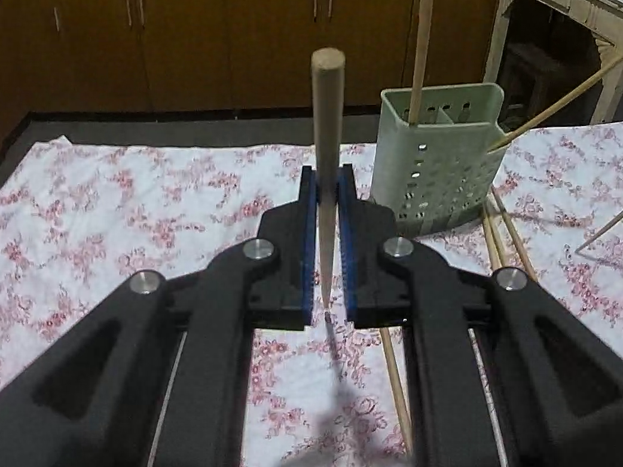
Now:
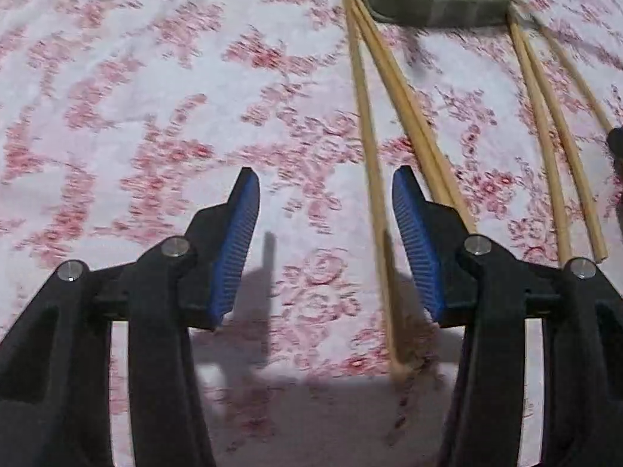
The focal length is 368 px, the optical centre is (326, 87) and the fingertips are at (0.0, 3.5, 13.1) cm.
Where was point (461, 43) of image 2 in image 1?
[444, 244]
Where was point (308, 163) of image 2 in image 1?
[348, 348]
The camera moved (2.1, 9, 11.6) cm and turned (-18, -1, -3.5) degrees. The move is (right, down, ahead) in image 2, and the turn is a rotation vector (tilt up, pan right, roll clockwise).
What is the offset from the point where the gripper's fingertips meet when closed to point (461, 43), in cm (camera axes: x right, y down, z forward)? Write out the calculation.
In image 1: (444, 244)
Lens distortion: too large to triangulate
Estimated depth ~ 26.2 cm
Right of the camera ~ 10.1 cm
Down from the camera ~ -3.3 cm
From the fingertips = (right, down, depth) - fingertips = (10.1, -3.3, 26.2) - (0.0, 3.5, 13.1) = (10.1, -6.8, 13.1) cm
Would the fingertips close on that exact spot? no
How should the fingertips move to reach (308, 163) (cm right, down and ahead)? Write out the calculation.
In image 1: (348, 348)
Lens distortion: too large to triangulate
Estimated depth ~ 18.1 cm
Right of the camera = (x - centre x) * depth / focal length = (308 - 326) * 18.1 / 368 = -0.9 cm
Down from the camera = (y - centre y) * depth / focal length = (163 - 87) * 18.1 / 368 = 3.7 cm
From the fingertips = (right, down, depth) - fingertips = (-0.9, 3.7, 18.1) - (0.0, 3.5, 13.1) = (-0.9, 0.2, 5.0) cm
Would the fingertips close on that exact spot? no
